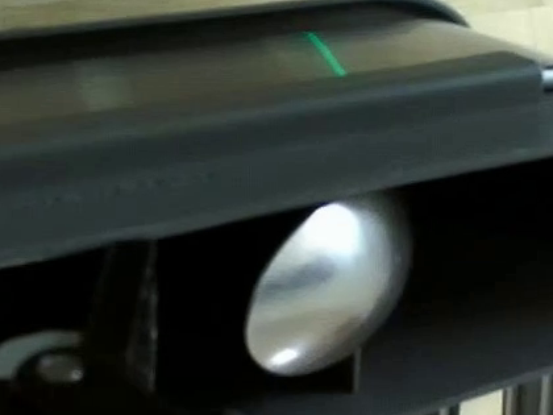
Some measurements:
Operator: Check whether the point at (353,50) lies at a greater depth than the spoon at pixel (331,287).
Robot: yes
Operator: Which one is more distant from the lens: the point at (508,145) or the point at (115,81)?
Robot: the point at (115,81)
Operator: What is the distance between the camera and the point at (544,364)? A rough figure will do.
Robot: 21 centimetres
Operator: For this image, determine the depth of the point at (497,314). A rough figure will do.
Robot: 22 centimetres
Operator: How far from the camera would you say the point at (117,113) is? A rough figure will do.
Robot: 19 centimetres
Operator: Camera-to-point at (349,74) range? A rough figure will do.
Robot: 22 centimetres
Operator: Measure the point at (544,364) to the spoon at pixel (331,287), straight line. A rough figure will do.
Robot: 6 centimetres
